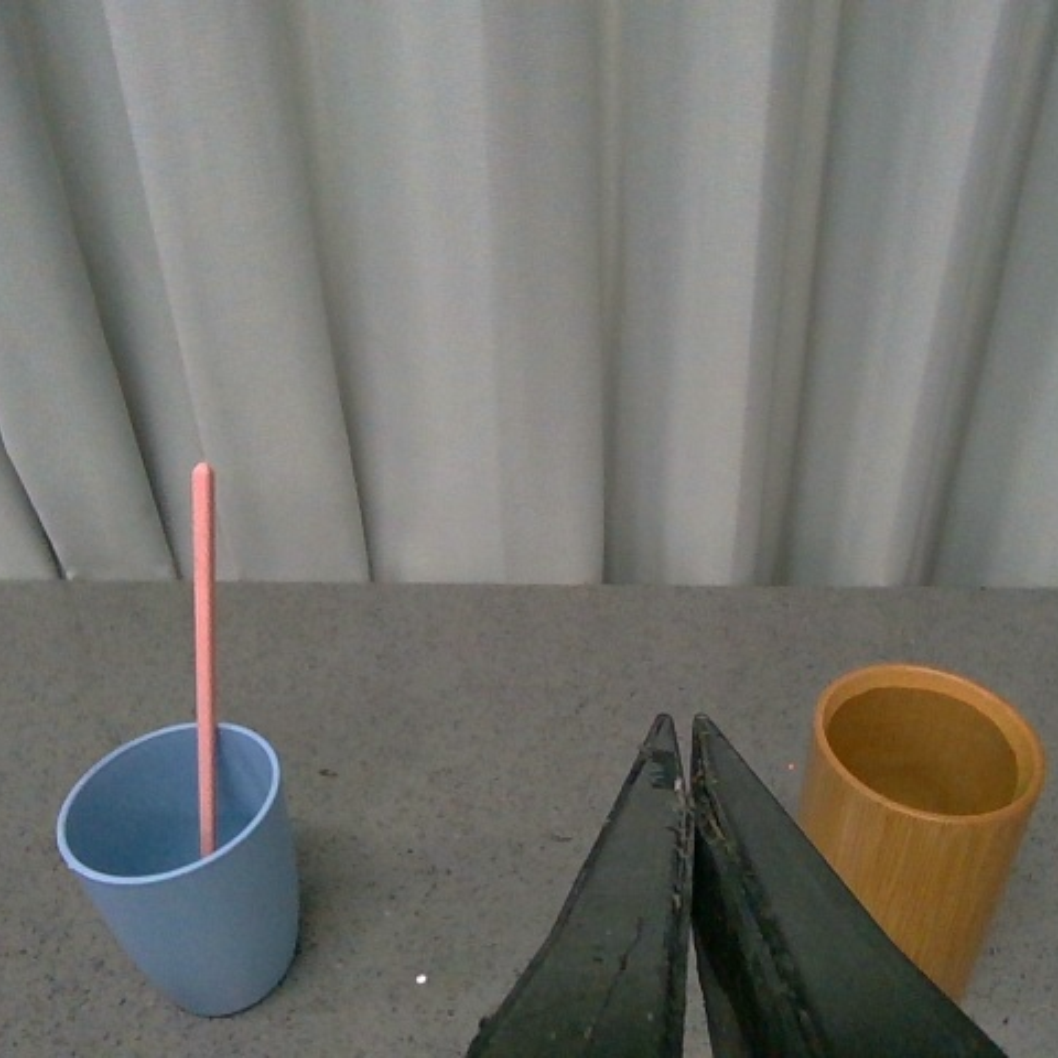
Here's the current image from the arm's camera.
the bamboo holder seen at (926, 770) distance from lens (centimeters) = 36
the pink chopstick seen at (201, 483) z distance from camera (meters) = 0.33
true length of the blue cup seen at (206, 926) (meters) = 0.11
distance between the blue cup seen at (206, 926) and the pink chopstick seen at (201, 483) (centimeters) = 16
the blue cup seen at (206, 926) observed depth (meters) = 0.32
